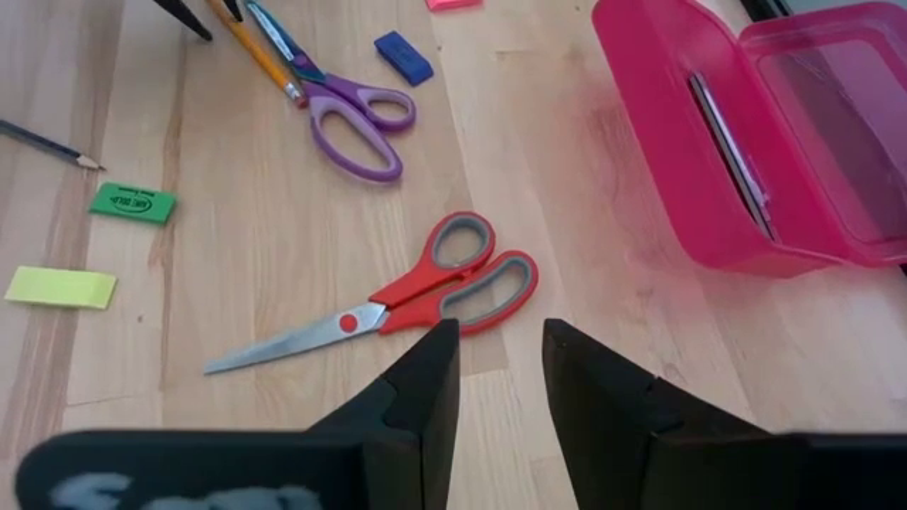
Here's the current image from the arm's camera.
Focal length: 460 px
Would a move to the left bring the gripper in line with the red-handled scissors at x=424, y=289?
yes
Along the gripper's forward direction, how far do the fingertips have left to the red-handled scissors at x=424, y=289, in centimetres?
15.2cm
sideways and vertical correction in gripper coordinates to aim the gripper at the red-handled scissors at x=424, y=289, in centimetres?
left by 2.9cm and down by 5.7cm
